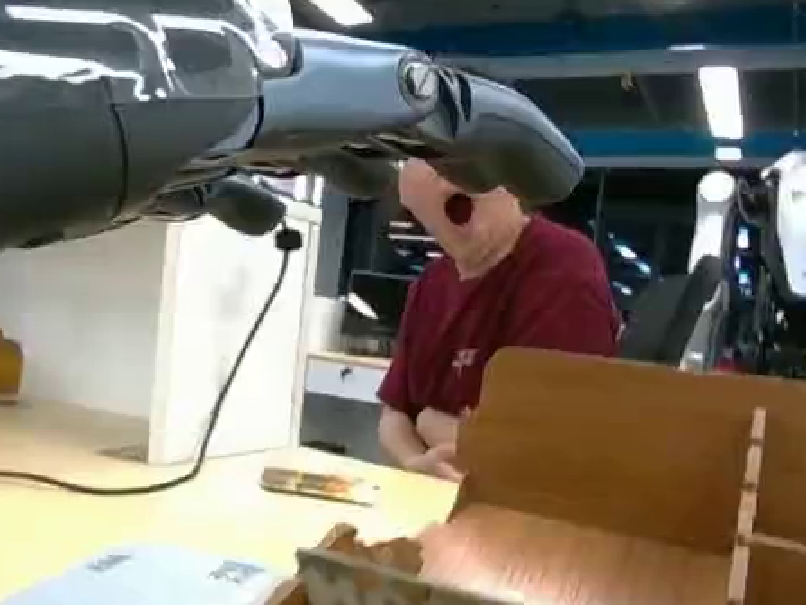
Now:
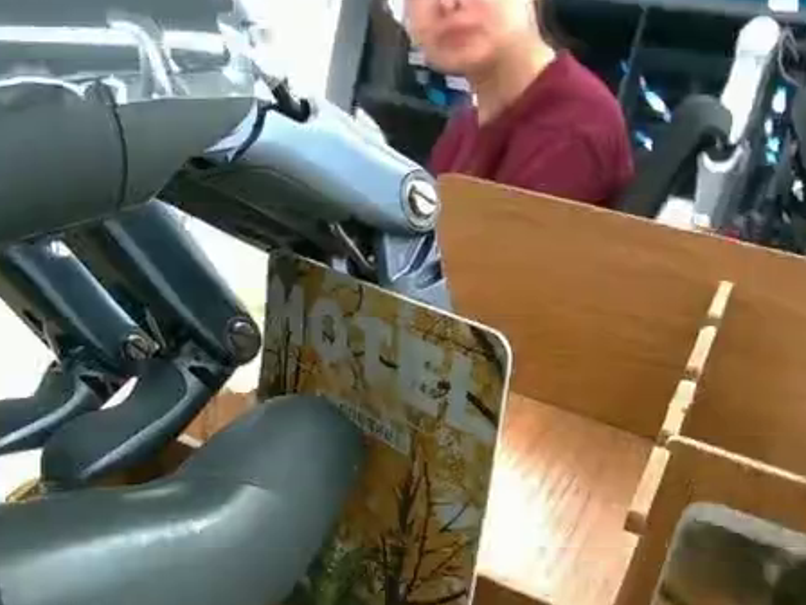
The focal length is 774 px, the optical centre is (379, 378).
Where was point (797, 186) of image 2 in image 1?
[780, 315]
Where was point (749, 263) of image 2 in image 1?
[774, 393]
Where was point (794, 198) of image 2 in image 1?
[779, 327]
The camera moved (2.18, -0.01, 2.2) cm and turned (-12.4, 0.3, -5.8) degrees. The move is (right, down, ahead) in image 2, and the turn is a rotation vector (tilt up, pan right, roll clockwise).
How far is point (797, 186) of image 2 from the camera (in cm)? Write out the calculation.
Same point in image 1: (780, 315)
Lens distortion: small
With the camera's turn undone = (780, 315) rotated by (12.4, -0.3, 5.8) degrees = (802, 184)
Parallax in x = 802 - 797 = 5 px, too small to triangulate
Estimated depth ~ 183.5 cm
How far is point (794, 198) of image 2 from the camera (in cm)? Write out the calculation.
Same point in image 1: (779, 327)
Lens distortion: small
With the camera's turn undone = (779, 327) rotated by (12.4, -0.3, 5.8) degrees = (799, 197)
Parallax in x = 799 - 794 = 5 px, too small to triangulate
Estimated depth ~ 185.9 cm
